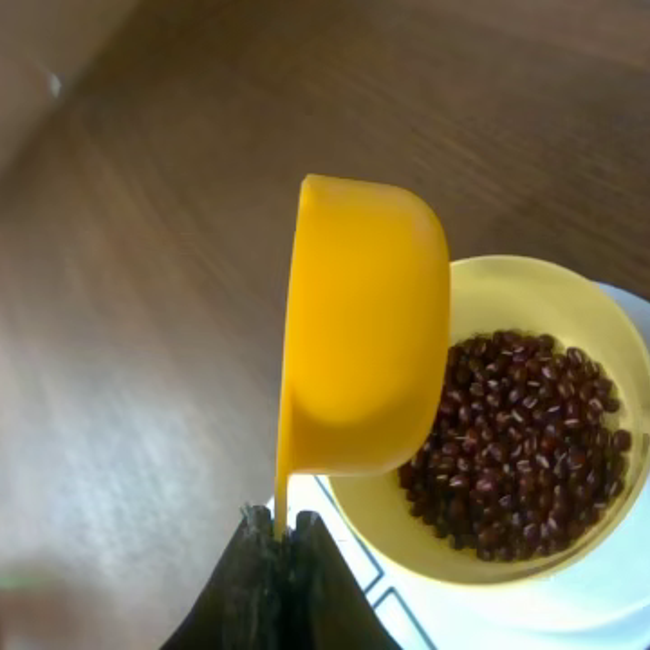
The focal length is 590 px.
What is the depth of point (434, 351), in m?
0.11
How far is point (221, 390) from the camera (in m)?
0.40
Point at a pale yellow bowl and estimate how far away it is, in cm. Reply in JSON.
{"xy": [522, 295], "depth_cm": 22.9}
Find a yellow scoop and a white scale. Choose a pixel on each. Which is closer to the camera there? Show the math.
Yellow scoop: pixel (365, 331), depth ≈ 10.6 cm
White scale: pixel (611, 603), depth ≈ 19.7 cm
Depths: 10.6 < 19.7
Closer: yellow scoop
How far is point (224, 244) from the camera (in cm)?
46.4
